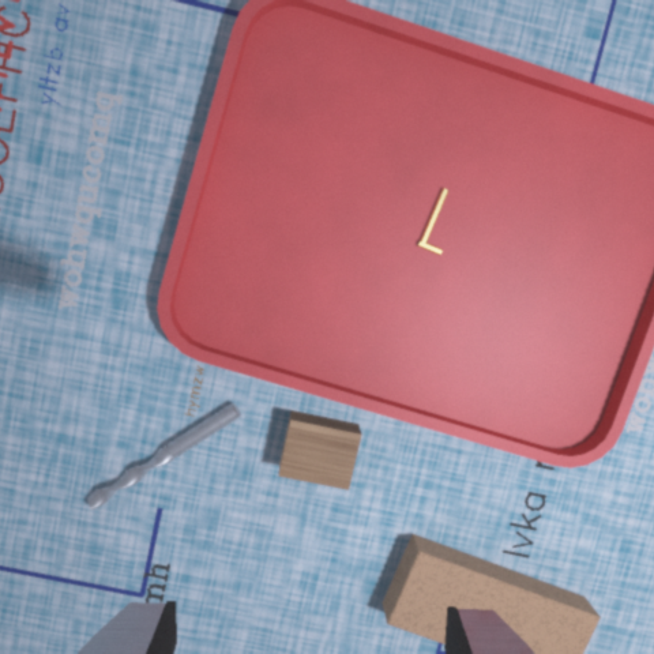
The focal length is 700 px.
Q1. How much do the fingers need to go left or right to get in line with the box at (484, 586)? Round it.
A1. 10 centimeters to the right

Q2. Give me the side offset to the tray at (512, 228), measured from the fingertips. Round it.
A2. 12 centimeters to the right

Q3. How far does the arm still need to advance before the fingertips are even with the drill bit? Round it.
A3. 25 centimeters

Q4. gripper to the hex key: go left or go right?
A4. right

